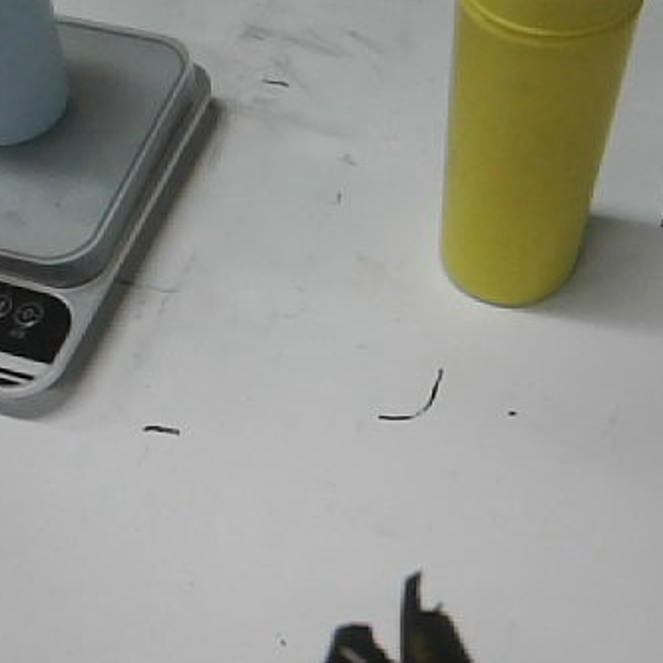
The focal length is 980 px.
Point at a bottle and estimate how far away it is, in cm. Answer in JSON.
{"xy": [540, 38], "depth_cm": 31.7}
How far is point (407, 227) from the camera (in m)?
0.465
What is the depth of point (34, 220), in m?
0.422
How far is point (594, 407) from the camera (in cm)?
41.4
